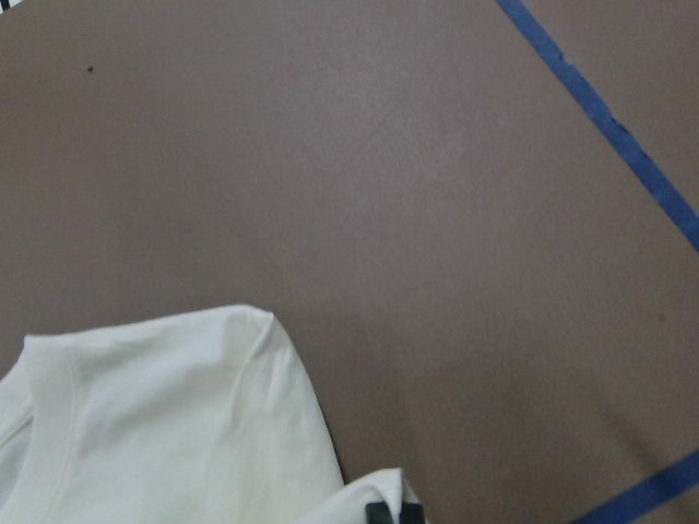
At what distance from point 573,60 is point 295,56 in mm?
142

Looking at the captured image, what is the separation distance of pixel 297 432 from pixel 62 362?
0.128m

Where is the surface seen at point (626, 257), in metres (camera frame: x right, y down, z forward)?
(0.119, -0.001, 0.217)

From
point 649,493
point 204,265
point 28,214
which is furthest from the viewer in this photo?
point 28,214

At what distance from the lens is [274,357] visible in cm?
22.8

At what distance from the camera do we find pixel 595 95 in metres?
0.238

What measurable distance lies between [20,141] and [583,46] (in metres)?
0.312

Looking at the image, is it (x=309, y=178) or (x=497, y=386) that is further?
(x=309, y=178)

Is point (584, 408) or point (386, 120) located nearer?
point (584, 408)

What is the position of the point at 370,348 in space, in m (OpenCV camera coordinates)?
(0.009, 0.040, 0.227)

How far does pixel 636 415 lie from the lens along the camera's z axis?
201 mm

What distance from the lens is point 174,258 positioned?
0.840 feet

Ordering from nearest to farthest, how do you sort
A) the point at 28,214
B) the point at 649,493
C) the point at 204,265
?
the point at 649,493
the point at 204,265
the point at 28,214

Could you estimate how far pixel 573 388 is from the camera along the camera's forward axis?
8.19 inches

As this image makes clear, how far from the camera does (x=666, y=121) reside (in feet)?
0.751

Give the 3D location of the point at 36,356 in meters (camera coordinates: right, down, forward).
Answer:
(-0.159, 0.049, 0.255)

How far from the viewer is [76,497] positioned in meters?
0.233

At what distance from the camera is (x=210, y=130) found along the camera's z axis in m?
0.272

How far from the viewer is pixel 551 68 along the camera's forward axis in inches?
9.66

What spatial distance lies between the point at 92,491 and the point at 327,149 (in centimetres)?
19.7

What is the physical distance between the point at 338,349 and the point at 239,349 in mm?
47

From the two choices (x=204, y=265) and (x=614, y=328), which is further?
(x=204, y=265)

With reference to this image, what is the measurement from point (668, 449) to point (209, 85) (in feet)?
0.910
